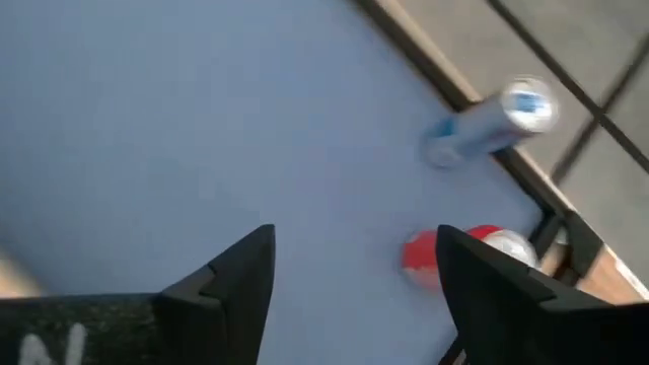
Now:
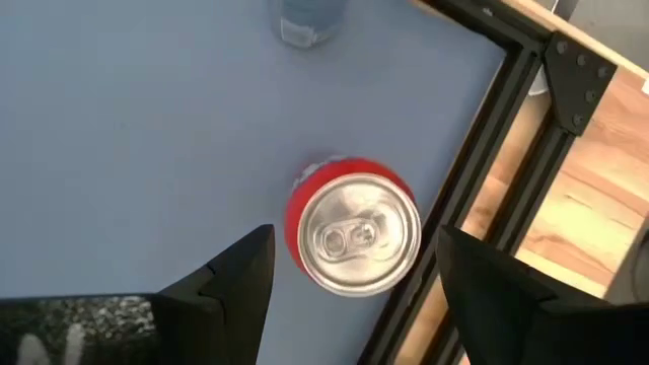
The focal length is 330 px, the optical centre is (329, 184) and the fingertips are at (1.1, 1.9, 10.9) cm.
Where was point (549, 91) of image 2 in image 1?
[567, 244]
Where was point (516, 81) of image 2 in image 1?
[549, 232]
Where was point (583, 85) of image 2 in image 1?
[588, 247]
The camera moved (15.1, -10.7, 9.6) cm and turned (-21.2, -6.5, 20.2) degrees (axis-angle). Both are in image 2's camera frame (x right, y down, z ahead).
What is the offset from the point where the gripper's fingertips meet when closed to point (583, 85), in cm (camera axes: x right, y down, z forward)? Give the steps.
Same point in image 1: (588, 247)
Lens distortion: small
Without the rotation = (588, 247) rotated by (21.2, 6.5, -20.2) degrees = (655, 9)
Shift in y = 9 - 85 = -76 px
Pixels from centre = 9 - 184 = -175 px
Depth = (focal length * move down - pixels from centre * move ahead) / shift = (330 * (-10.7) - (-175) * 9.6) / (-76) = (-3531 - (-1680)) / (-76) = -1851 / (-76) = 24.4 cm
Right of the camera: about 19.1 cm
Down from the camera: about -7.4 cm
Offset = (right, down, depth) - fingertips = (19.1, -7.4, 24.4) - (1.1, 1.9, 10.9) = (18.0, -9.3, 13.5) cm
Is that point where the fingertips would close? no
